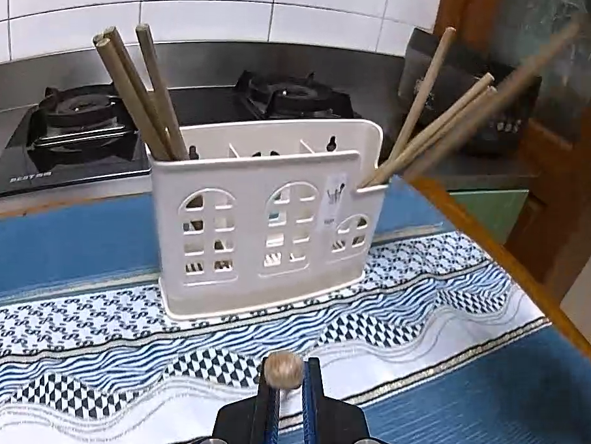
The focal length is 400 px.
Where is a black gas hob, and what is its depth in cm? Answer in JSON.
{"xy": [80, 140], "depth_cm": 60.3}
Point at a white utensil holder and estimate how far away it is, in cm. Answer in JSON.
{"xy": [265, 214], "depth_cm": 28.4}
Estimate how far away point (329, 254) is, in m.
0.342
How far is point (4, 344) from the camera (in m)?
0.268
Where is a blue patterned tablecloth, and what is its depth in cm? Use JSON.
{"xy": [27, 356], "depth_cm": 26.8}
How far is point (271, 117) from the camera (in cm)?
74.8
